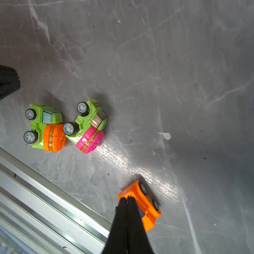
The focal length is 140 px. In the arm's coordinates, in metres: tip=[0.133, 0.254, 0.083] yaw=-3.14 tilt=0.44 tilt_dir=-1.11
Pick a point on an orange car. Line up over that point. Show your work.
Orange car: pixel (146, 206)
Going straight down, the gripper lands at: (138, 164)
Gap right in the image ~ 0.010 m
Gap up in the image ~ -0.035 m
Image right, in the arm's axes = (cos(yaw), sin(yaw)) = (cos(-3.14), sin(-3.14)) = (-1.000, -0.002)
Image up, in the arm's axes = (-sin(yaw), cos(yaw)) = (0.002, -1.000)
Move = gap right * image right + gap up * image up = 0.010 * (-1.000, -0.002) + (-0.035) * (0.002, -1.000) = (-0.010, 0.035) m
Target = tip + move = (0.133, 0.254) + (-0.010, 0.035) = (0.123, 0.289) m
Length of the move = sqrt((-0.010)**2 + 0.035**2) = 0.036 m
Lined up before moving (within 0.02 m)? 0.036 >= 0.02, so no
